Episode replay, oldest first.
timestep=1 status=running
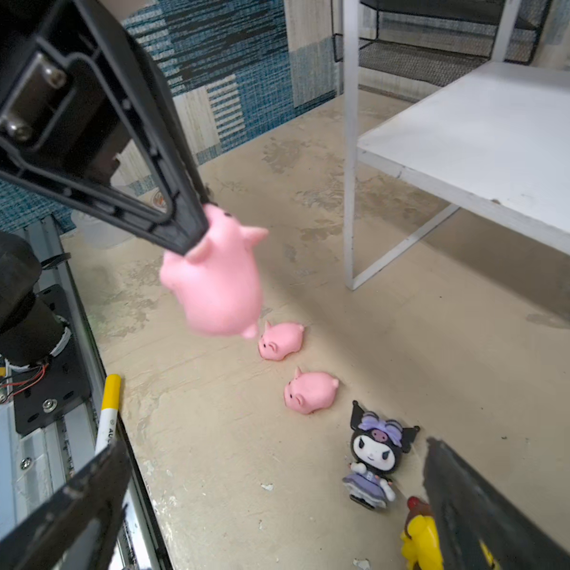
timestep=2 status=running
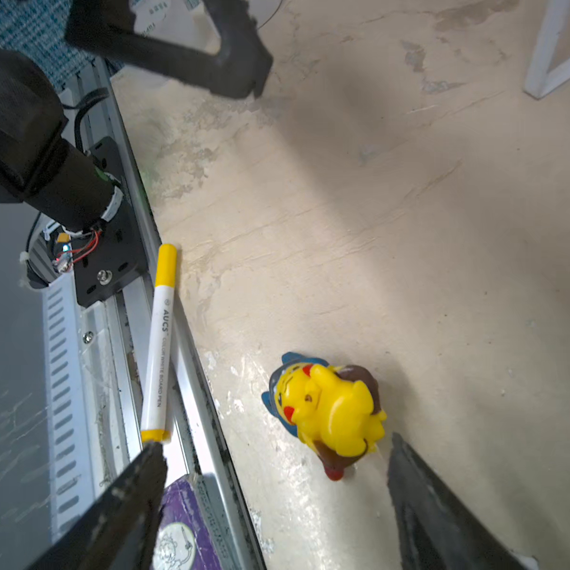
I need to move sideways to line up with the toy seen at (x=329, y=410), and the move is 0.9 in right.
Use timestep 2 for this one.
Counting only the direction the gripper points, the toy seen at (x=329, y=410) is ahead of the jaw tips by 1.5 in.
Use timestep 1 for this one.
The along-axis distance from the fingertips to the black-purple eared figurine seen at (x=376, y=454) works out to 3.6 in.
